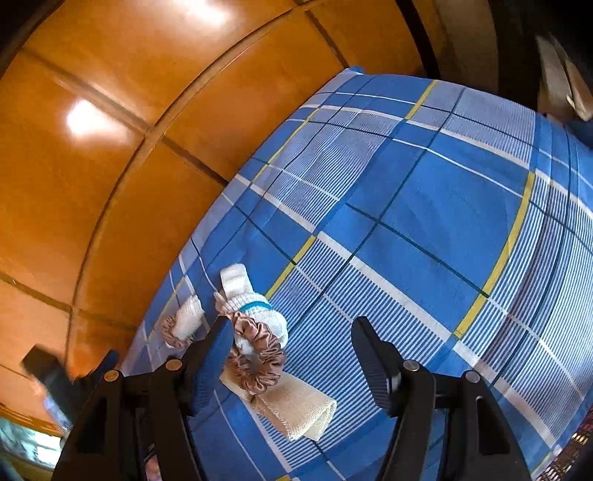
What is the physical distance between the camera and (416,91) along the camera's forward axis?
21.0 cm

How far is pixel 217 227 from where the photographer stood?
333mm

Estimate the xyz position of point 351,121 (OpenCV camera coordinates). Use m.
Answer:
(0.080, -0.181, 0.254)

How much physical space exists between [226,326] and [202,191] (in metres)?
0.337

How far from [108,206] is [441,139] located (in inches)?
18.72

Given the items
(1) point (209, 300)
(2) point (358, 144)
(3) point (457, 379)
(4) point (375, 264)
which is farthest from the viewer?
(1) point (209, 300)

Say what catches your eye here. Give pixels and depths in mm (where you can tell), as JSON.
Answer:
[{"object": "sheet", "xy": [445, 222], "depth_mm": 152}, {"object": "folded beige cloth", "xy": [297, 407], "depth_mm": 138}, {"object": "teal band", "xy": [256, 304]}]

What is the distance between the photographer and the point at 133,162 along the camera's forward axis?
0.277m

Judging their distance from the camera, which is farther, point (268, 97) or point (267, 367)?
point (268, 97)

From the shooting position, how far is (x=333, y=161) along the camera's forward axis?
0.246m

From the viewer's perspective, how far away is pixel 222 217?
336 millimetres

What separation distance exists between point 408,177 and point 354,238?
0.080m

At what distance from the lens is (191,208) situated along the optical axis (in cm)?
38.0

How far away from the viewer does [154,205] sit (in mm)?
335

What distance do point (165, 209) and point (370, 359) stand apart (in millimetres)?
390

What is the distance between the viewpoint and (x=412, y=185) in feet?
0.588

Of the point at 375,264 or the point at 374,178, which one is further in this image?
the point at 374,178

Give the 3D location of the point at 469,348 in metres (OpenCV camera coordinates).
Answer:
(0.121, 0.061, 0.111)
